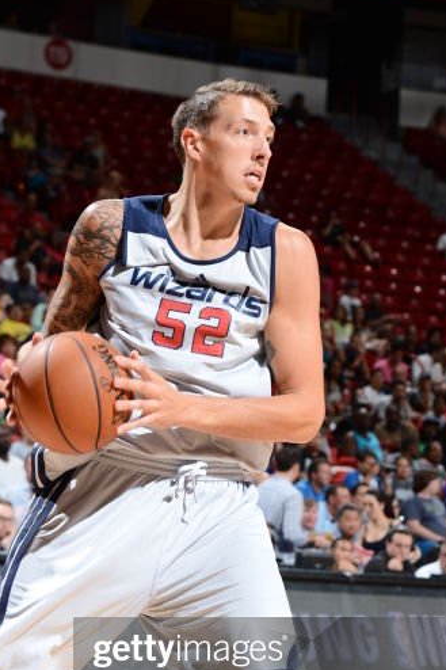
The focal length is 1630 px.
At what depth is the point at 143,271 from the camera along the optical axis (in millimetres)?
3884

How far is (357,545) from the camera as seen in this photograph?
12.5 meters

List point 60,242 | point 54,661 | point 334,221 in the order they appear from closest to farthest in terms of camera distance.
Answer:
1. point 54,661
2. point 60,242
3. point 334,221

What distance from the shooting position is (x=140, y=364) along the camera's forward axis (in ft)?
11.8

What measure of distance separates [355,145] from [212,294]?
22.6 m

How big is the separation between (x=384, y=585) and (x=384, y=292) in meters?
9.74

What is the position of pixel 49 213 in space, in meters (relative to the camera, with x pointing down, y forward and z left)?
(-1.49, 20.23, 2.14)

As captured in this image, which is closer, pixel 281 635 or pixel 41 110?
pixel 281 635

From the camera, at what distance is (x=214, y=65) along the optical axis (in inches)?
1052

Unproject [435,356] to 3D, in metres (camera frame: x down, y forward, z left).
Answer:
(0.25, 18.94, -2.45)

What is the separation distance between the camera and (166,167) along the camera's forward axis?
74.1ft

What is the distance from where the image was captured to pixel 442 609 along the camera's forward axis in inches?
483

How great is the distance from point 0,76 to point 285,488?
13.0 meters

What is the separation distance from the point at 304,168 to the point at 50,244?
6.12 m

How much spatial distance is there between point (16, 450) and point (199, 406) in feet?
28.4

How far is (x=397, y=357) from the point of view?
18.4 m

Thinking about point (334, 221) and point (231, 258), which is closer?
point (231, 258)

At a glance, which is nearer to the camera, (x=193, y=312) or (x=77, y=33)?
(x=193, y=312)

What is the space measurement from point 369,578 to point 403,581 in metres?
0.31

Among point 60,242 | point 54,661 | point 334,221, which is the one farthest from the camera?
point 334,221

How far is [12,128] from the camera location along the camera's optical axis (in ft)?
71.4

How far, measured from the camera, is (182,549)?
3.73 metres

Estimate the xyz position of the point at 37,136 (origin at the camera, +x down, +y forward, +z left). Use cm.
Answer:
(-262, 2175, 246)
